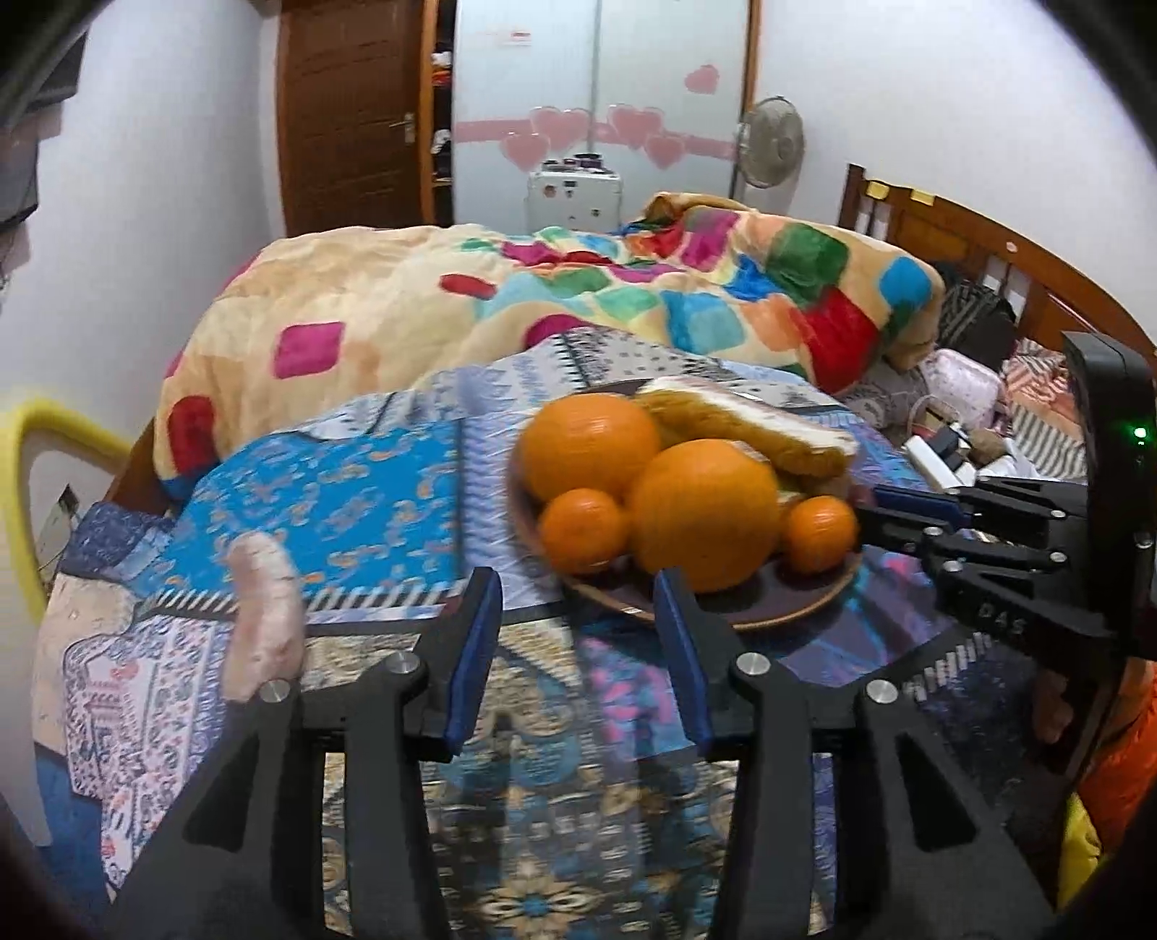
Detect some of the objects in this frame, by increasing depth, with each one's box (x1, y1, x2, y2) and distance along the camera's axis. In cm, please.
1. orange fruit: [628, 439, 780, 593]; 14.9 cm
2. orange fruit: [538, 489, 628, 575]; 16.4 cm
3. brown plate: [506, 380, 860, 630]; 17.5 cm
4. orange fruit: [517, 393, 660, 503]; 18.4 cm
5. colorful patchwork blanket: [154, 194, 943, 500]; 46.5 cm
6. white appliance: [526, 154, 623, 234]; 144.7 cm

